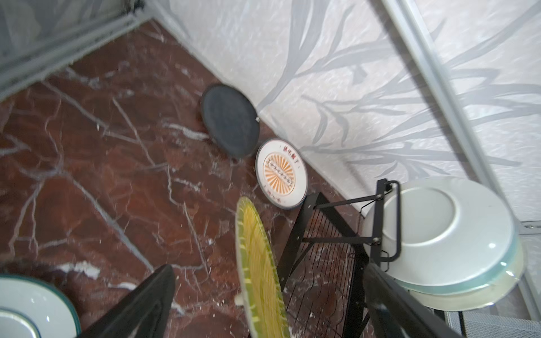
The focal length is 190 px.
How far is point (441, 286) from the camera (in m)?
0.249
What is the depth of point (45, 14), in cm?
34.0
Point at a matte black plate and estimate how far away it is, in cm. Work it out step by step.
Pixel: (228, 110)
Edges: (214, 85), (248, 154)
Apparent span = sqrt((248 - 214)^2 + (154 - 85)^2) = 77 px
Actual span: about 19.2 cm
Depth = focal length * actual span / apparent span = 190 * 19.2 / 77 = 47.4 cm
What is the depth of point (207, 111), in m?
0.463
